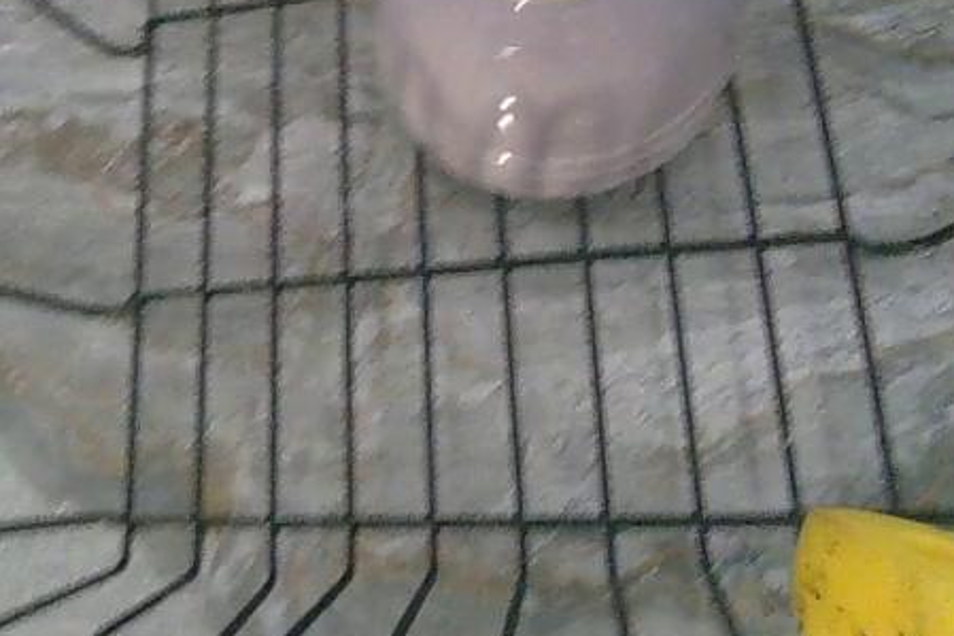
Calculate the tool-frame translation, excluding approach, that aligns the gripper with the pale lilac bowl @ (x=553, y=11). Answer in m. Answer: right by 0.047 meters / up by 0.034 meters
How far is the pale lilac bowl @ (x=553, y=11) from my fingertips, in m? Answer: approx 0.164 meters
